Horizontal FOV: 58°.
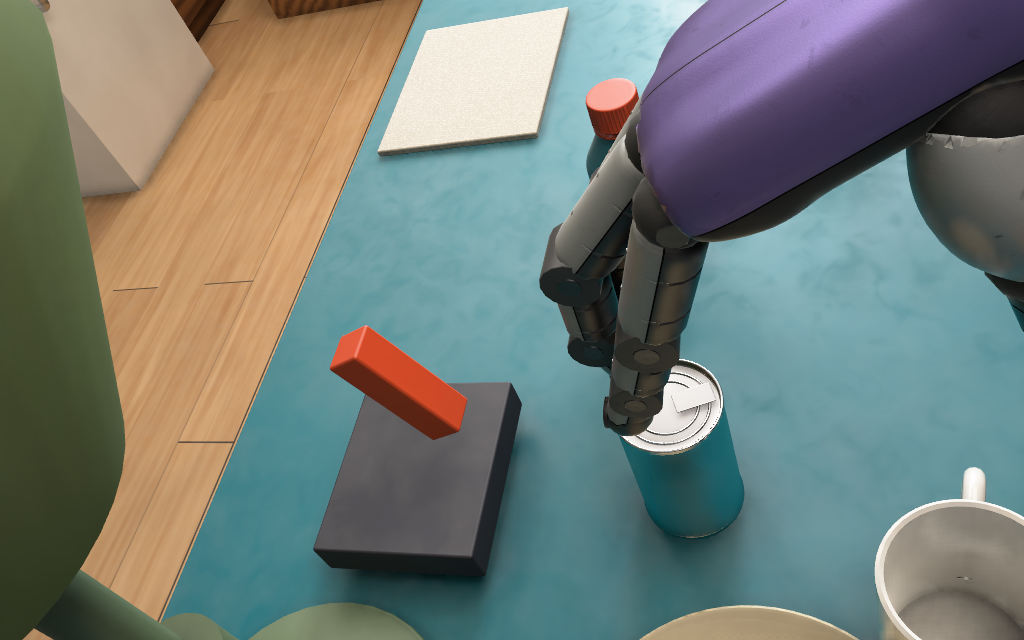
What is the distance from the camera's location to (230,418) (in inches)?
74.97

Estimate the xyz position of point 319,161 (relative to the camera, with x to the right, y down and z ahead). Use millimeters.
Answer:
(-504, -415, 2407)

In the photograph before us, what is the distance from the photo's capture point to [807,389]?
25.64 inches

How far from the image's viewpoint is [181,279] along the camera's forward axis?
226.0cm

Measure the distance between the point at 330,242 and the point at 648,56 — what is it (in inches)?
14.99

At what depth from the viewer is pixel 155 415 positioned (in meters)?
1.98

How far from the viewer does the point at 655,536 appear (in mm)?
615

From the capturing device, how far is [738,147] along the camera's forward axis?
289mm

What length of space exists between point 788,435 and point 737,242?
7.51 inches

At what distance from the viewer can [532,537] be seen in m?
0.64

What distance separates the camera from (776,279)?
0.72m

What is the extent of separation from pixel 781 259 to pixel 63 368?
0.58m

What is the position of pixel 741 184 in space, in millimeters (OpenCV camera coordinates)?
(73, -43, 293)

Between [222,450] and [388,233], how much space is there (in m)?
1.11

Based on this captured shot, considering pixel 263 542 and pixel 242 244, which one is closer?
pixel 263 542

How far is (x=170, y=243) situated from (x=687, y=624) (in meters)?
2.12

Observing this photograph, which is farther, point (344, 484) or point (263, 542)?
point (263, 542)

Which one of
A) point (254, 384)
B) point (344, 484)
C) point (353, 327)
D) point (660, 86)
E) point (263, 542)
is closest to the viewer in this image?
point (660, 86)

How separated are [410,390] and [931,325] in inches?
14.72

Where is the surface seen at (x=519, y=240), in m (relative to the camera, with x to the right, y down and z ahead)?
(0.007, -0.072, 0.839)

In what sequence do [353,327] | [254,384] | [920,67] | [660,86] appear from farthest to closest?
[254,384] → [353,327] → [660,86] → [920,67]

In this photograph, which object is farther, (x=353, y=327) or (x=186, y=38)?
(x=186, y=38)

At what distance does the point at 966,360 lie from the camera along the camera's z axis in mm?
629
